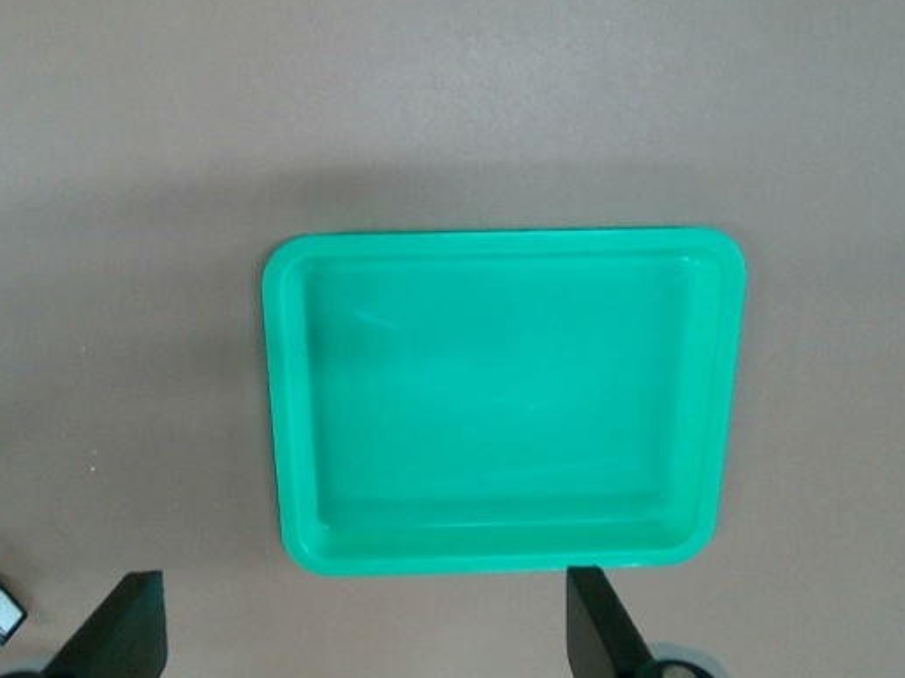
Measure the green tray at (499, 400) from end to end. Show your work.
Physical span ≈ 33.2 cm
Opposite edges: (272, 405), (731, 397)
Span in the image = sqrt((731 - 272)^2 + (405 - 397)^2) = 459 px
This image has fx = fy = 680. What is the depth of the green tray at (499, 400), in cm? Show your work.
Depth = focal length * physical span / span in the image = 680 * 33.2 / 459 = 49.2 cm
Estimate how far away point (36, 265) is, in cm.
47.9
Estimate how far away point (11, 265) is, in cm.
47.8
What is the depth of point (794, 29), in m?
0.446
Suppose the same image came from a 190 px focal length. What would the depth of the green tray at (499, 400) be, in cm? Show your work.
Depth = focal length * physical span / span in the image = 190 * 33.2 / 459 = 13.7 cm
